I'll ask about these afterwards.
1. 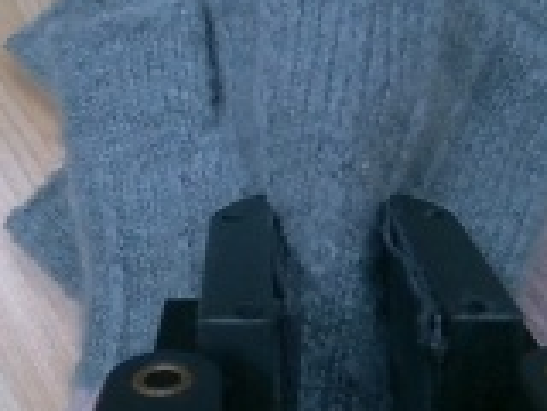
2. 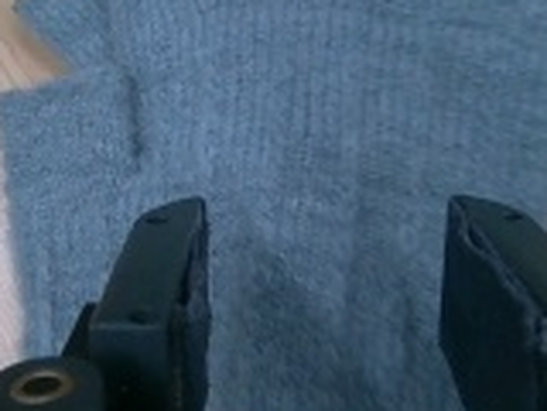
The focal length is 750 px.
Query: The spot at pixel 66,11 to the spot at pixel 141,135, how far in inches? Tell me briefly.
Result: Estimated: 1.7 in.
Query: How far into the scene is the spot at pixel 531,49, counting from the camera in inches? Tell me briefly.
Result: Looks like 5.0 in.
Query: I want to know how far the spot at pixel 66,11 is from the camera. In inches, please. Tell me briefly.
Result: Depth: 6.3 in.
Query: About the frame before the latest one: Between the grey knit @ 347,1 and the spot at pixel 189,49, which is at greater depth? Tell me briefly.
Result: That's the spot at pixel 189,49.
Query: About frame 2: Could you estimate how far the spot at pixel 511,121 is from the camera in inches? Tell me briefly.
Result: About 4.9 in from the camera.
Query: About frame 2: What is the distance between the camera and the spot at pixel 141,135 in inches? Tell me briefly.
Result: Somewhere near 5.3 in.
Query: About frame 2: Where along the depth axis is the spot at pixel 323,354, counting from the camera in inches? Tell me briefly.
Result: Estimated at 4.8 in.
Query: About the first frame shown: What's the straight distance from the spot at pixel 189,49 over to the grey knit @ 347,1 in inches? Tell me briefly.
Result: I'd say 1.3 in.
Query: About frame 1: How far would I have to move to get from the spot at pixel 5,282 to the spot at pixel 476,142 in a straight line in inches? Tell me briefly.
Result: Best guess: 4.4 in.
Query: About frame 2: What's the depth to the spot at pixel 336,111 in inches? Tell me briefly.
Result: Looks like 4.7 in.
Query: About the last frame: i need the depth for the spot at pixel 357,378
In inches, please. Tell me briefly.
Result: 4.6 in, roughly.
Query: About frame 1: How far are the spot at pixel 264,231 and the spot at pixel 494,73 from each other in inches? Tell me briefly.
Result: It's about 2.2 in.
